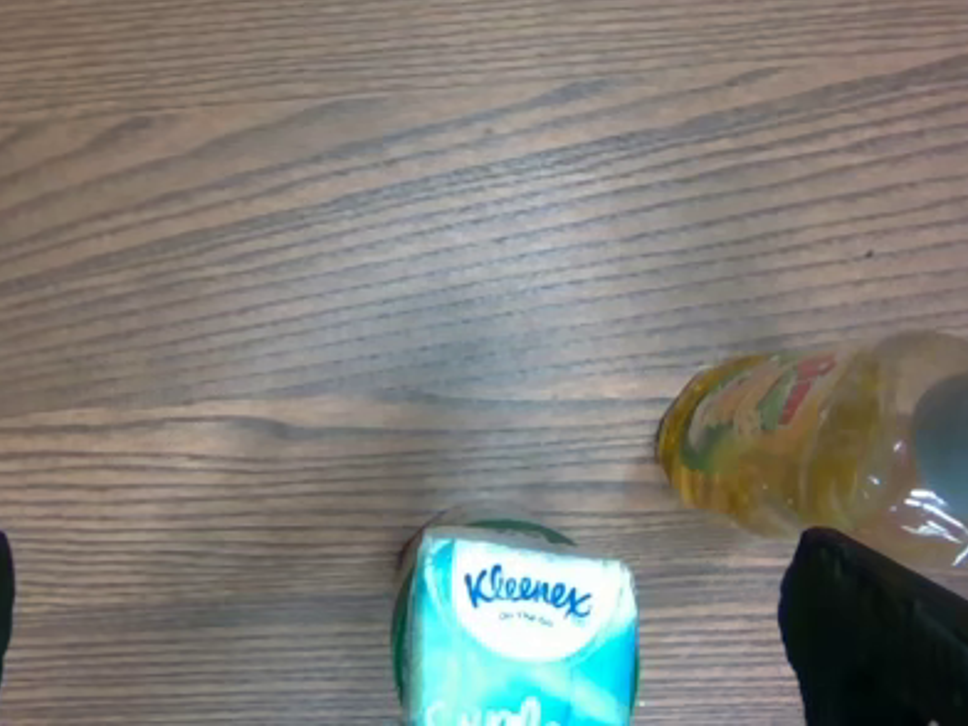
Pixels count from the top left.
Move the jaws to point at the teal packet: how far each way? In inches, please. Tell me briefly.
Jog 1.2 inches to the right and 3.0 inches down.

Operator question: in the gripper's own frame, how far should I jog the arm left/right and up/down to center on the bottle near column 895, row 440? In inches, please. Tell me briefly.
Shift 4.2 inches to the right and 1.1 inches down.

